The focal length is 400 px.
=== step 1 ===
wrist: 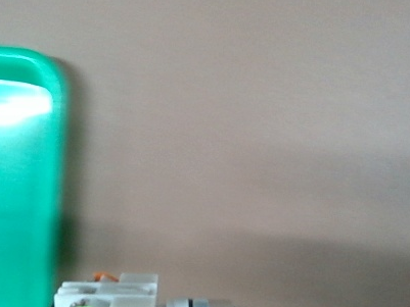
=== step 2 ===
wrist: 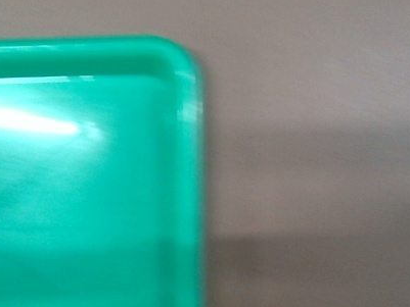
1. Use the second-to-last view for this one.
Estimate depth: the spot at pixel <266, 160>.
28.9 cm or so.
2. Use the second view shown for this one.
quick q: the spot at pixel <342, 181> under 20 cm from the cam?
No
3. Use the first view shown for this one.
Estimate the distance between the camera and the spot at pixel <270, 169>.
29.0 cm from the camera.
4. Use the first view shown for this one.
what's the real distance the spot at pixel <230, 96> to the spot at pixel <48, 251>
roughly 17.1 cm
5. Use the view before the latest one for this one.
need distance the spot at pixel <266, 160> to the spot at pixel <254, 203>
Roughly 3.2 cm.
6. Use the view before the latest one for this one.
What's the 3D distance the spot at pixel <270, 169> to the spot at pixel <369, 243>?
Roughly 9.1 cm.
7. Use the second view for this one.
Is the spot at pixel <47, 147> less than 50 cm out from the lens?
Yes
